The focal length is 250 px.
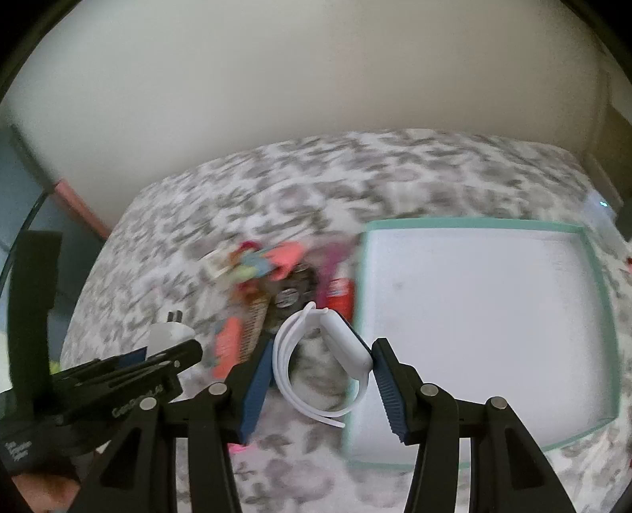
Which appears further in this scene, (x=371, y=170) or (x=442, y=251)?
(x=371, y=170)

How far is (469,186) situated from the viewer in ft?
0.888

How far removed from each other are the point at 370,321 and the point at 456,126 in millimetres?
436

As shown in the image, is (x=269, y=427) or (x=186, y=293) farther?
(x=186, y=293)

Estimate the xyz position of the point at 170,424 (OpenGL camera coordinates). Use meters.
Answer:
(-0.050, -0.055, -0.057)

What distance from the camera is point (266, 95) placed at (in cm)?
44.5

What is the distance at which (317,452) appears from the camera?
169 millimetres

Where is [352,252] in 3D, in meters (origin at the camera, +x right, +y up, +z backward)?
(0.042, 0.004, -0.280)

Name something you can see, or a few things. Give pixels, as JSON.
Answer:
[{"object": "adapter", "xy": [167, 336]}, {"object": "white smartwatch band", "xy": [316, 356]}]

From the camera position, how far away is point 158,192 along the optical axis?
2.028 ft

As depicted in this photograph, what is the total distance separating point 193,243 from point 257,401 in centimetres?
35.7

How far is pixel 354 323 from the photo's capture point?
0.222 m

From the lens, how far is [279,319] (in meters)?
0.256

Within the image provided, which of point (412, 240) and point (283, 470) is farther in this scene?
point (412, 240)

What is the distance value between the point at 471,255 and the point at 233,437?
26.5cm

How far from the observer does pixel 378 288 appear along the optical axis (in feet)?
0.799

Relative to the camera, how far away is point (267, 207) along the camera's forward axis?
1.182ft

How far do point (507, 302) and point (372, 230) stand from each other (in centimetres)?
16.5
